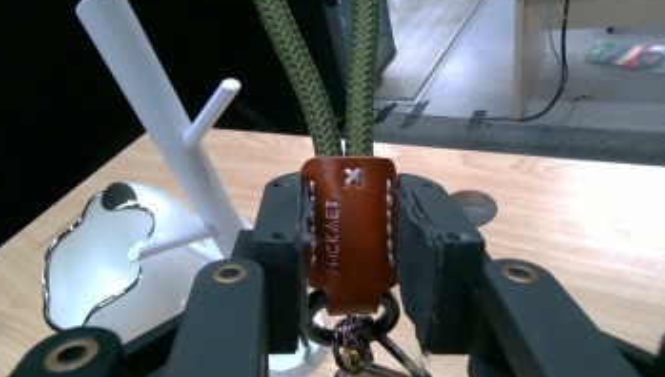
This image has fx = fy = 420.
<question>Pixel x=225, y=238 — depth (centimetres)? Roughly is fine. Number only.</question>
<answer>23</answer>
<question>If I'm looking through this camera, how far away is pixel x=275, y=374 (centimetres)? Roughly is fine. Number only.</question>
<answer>29</answer>
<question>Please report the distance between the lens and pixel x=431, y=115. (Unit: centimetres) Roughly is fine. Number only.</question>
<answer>169</answer>
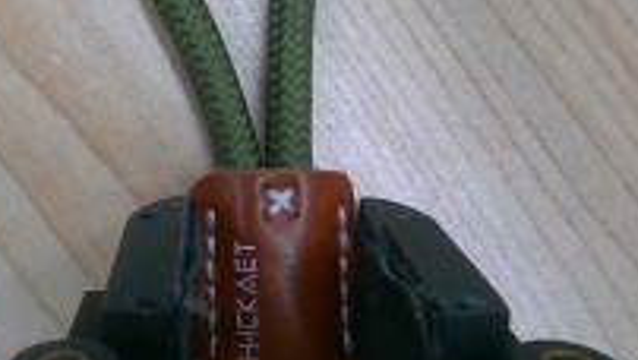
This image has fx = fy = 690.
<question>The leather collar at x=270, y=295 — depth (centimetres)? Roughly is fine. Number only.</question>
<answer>8</answer>
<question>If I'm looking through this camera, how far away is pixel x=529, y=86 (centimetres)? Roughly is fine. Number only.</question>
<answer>12</answer>
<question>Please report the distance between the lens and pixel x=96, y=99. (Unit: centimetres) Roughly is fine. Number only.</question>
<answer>11</answer>
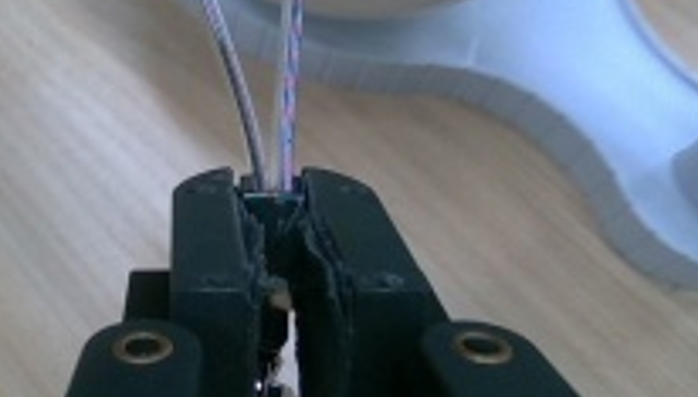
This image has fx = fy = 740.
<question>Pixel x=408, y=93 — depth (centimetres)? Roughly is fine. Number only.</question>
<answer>23</answer>
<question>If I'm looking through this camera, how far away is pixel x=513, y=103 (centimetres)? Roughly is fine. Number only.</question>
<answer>23</answer>
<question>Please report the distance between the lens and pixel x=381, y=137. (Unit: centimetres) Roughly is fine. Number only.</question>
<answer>22</answer>
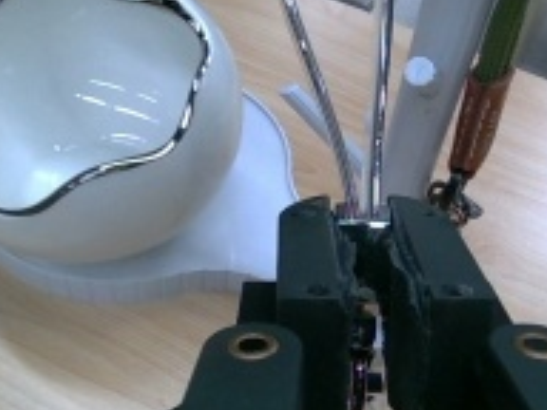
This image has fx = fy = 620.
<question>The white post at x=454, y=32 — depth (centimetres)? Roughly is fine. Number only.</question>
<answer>17</answer>
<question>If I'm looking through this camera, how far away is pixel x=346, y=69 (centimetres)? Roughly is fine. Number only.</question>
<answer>43</answer>
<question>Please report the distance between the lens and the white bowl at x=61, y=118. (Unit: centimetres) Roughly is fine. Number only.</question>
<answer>31</answer>
